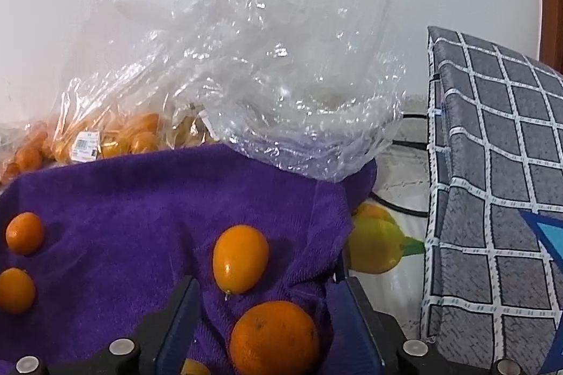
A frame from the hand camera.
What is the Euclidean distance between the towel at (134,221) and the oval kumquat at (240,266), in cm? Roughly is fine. 12 cm
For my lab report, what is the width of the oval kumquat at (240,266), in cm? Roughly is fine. 3 cm
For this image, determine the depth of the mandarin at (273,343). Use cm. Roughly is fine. 13 cm
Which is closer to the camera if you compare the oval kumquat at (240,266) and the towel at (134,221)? the oval kumquat
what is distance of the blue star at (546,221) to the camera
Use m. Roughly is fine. 0.16 m
